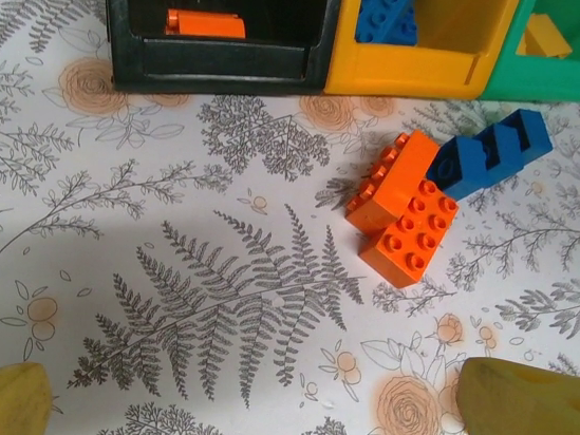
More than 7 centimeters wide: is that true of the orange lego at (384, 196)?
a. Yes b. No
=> b
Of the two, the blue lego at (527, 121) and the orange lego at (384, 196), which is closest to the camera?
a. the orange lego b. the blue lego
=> a
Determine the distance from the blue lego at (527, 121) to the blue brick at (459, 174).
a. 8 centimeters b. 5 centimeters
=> a
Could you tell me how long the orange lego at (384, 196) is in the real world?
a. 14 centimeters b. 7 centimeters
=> b
